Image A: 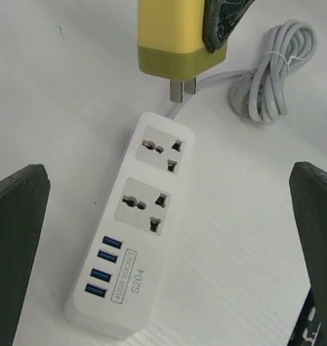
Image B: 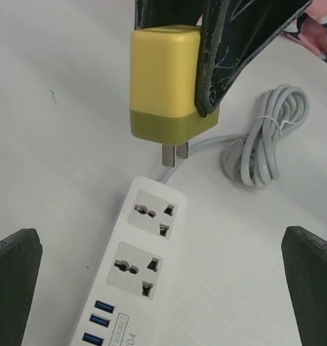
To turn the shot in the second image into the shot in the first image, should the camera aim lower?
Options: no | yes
yes
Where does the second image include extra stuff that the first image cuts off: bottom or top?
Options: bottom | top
top
